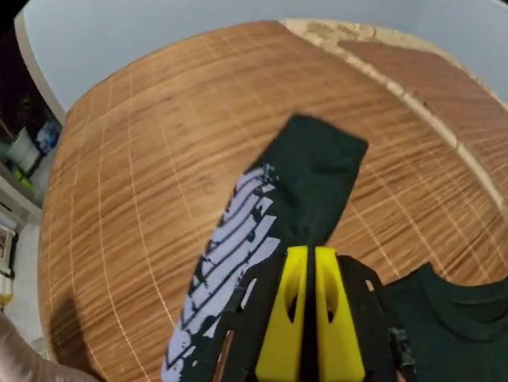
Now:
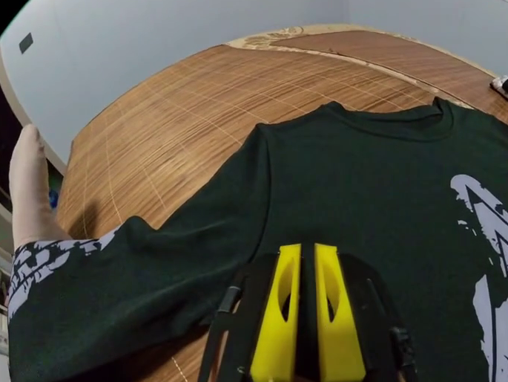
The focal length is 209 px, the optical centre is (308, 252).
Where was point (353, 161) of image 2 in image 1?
[419, 380]
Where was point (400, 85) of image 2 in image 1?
[489, 213]
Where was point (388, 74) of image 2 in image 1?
[479, 181]
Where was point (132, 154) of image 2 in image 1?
[132, 221]
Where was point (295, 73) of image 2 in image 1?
[379, 143]
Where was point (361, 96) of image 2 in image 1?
[452, 239]
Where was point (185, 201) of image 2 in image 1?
out of view
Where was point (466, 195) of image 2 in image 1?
out of view
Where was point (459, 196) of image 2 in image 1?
out of view
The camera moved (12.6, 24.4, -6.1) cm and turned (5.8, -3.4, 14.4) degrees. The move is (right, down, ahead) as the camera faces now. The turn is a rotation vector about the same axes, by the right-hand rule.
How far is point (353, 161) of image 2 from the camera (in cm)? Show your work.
In image 1: (419, 380)
Lens distortion: too large to triangulate
Depth: about 23.9 cm
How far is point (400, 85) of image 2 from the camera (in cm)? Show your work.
In image 1: (489, 213)
Lens distortion: too large to triangulate
Depth: about 35.2 cm
